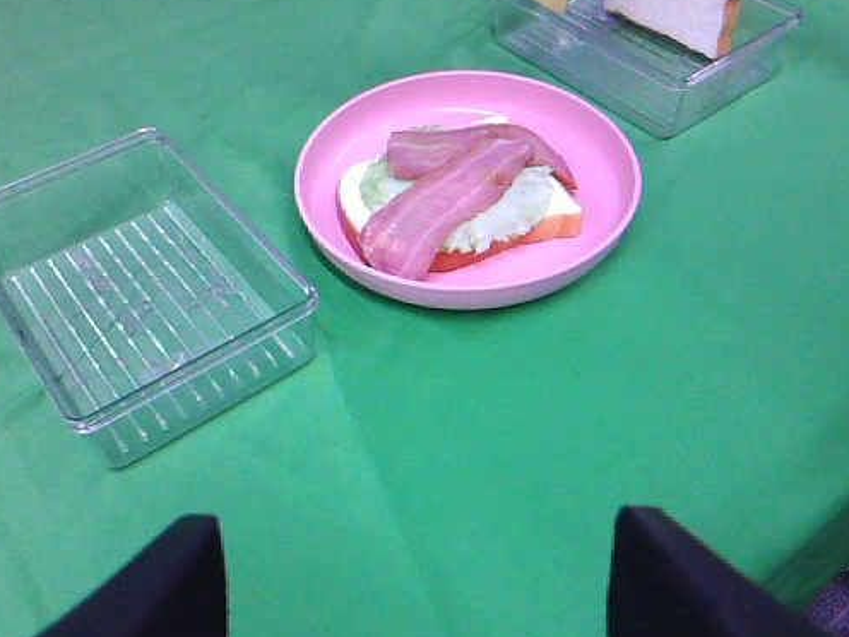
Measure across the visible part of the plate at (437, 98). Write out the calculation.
True size ≈ 20.8 cm
Edge pixels: (295, 190), (641, 190)
Apparent size = 641 − 295 = 346 px
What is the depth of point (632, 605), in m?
0.110
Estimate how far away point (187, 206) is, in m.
0.535
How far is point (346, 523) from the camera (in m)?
0.397
